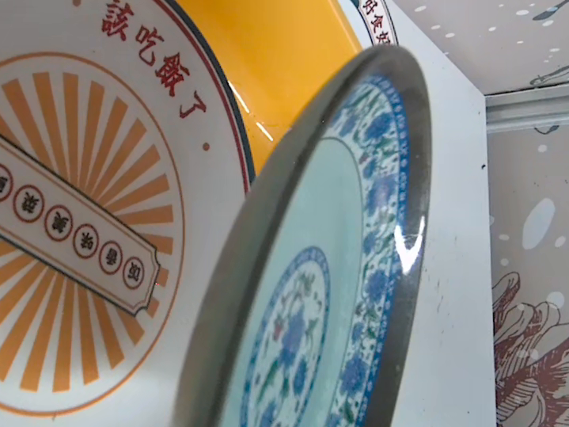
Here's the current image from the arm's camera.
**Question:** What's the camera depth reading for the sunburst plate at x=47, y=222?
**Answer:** 16.0 cm

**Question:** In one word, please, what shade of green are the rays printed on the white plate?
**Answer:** Orange

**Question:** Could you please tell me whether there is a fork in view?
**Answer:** No, there is no fork in view.

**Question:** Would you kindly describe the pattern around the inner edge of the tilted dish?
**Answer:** It has a band of blue flowers and leaves on a pale background.

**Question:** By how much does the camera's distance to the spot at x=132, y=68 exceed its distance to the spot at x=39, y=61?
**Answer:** 3.7 cm

